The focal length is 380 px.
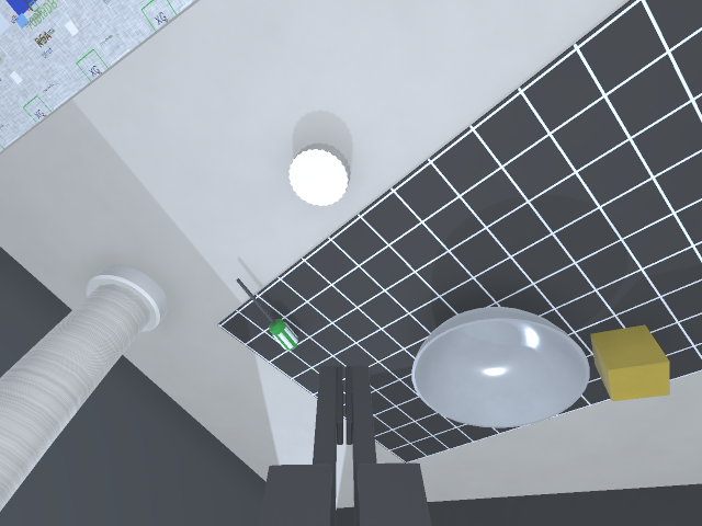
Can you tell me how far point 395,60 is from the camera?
10.99 inches

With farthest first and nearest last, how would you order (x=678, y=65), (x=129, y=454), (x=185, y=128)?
(x=129, y=454), (x=185, y=128), (x=678, y=65)

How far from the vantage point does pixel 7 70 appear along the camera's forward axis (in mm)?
1182

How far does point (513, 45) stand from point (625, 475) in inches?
23.07

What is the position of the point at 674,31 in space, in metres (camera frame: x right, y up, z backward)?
(0.207, 0.148, -0.244)

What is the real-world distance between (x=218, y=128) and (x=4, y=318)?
0.380 meters

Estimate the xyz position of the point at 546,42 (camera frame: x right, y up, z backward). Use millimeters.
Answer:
(133, 150, -259)

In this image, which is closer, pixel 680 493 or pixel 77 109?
pixel 77 109

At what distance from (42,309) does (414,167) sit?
0.511 meters

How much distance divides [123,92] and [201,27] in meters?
0.095

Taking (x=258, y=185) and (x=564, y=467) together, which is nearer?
(x=258, y=185)

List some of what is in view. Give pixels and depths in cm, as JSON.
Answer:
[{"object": "cap", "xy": [319, 174], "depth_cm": 32.3}, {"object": "screwdriver", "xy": [275, 326], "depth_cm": 43.7}, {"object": "block", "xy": [631, 364], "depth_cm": 35.2}, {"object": "bowl", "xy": [499, 368], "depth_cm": 43.6}]

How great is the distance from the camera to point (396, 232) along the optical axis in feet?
1.183

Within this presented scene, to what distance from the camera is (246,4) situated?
27.3cm

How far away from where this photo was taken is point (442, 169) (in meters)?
0.319

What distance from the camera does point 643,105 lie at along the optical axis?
0.270 metres

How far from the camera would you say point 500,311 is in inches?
13.49

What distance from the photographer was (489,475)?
1.916ft
